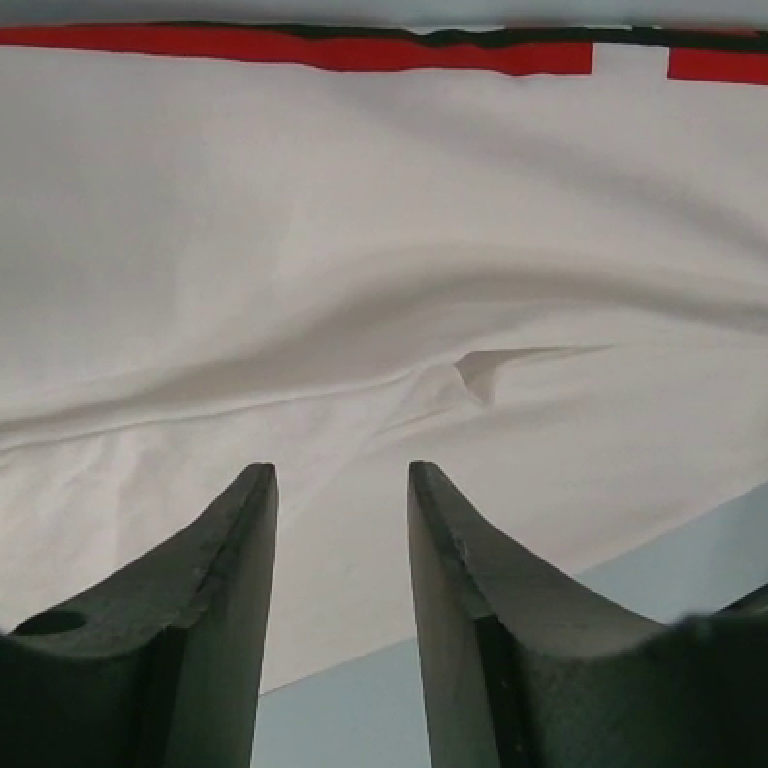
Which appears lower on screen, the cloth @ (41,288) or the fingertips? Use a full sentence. In the camera image, the fingertips appear lower than the cloth @ (41,288).
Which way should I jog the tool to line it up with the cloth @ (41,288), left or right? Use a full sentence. For alignment with the cloth @ (41,288), the direction of travel is left.
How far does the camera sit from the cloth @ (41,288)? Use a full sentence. The cloth @ (41,288) lies at roughly 0.163 m from the camera.
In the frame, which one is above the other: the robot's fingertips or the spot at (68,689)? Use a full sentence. The robot's fingertips appear above the spot at (68,689) in the frame.
